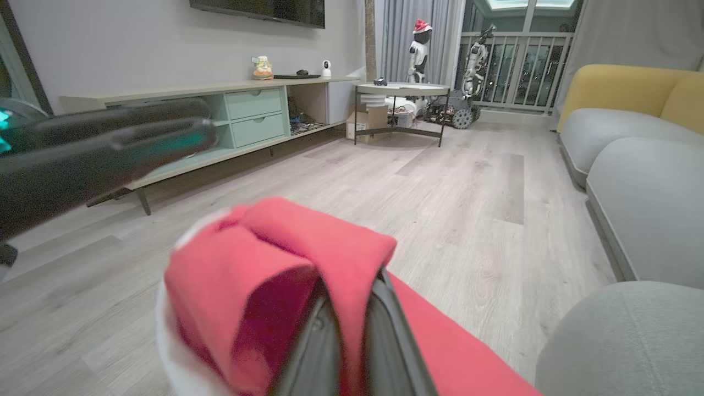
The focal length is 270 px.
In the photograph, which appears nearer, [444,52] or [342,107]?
[342,107]

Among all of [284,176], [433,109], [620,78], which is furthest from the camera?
[433,109]

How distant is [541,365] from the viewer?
0.486m

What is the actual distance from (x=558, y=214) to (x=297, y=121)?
1800 mm

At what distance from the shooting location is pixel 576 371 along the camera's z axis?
36.8cm

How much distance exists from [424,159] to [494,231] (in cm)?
99.8

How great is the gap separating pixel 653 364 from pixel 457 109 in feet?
10.417

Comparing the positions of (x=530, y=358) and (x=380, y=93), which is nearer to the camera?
(x=530, y=358)

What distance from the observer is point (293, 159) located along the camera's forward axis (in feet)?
6.598

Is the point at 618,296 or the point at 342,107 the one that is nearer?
the point at 618,296

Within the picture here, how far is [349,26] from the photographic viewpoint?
9.429 feet

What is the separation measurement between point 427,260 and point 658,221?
0.651 metres

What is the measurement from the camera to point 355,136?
2409 mm

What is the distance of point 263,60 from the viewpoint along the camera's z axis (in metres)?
2.005

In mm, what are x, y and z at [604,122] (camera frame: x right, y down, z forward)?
(1466, -441, 1555)

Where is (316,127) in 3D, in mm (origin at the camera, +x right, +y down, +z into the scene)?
(-278, -567, 2202)

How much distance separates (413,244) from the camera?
107.2 cm

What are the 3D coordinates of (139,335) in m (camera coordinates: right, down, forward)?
(-0.552, 0.357, 0.706)

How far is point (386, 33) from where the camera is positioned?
11.429 feet

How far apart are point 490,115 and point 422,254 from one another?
3228 mm

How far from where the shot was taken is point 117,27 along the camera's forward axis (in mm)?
1314

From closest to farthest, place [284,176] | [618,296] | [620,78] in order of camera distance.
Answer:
[618,296]
[284,176]
[620,78]

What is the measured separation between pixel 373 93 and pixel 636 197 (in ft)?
5.804
